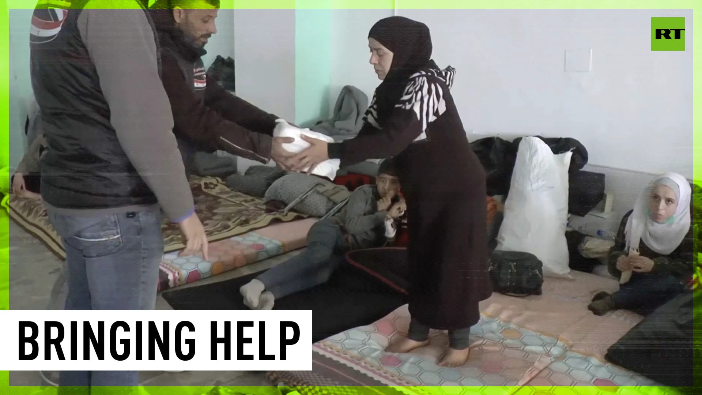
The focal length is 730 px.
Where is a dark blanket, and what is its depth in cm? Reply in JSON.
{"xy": [323, 301], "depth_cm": 368.8}
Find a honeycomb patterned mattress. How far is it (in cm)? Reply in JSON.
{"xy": [495, 348], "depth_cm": 362.7}
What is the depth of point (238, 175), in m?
3.470
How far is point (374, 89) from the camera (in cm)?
338.0
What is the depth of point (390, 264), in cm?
355.2
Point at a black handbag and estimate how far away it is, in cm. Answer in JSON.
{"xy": [516, 273], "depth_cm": 355.8}
